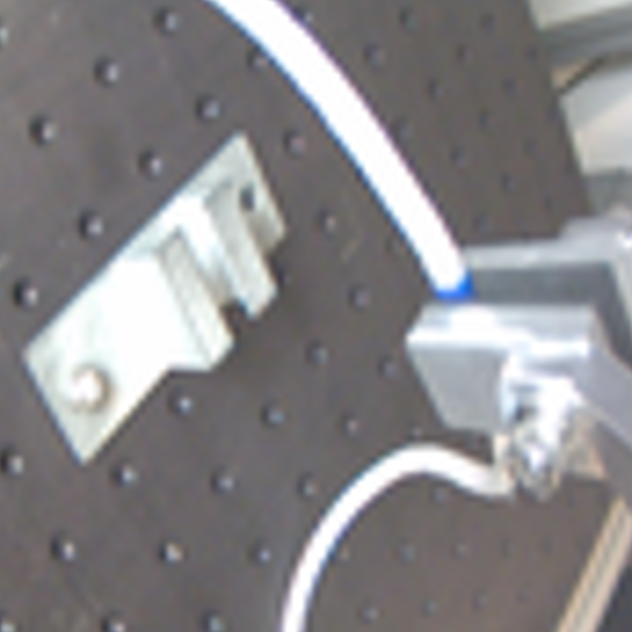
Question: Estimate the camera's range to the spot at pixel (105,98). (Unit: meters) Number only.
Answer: 0.210

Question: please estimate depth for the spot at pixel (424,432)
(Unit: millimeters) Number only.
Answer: 296

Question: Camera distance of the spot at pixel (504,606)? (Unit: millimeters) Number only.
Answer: 332

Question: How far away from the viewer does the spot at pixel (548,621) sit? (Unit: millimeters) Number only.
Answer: 358

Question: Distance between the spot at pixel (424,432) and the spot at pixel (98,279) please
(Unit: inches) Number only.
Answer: 5.6

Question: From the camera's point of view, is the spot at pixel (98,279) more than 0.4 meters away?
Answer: no

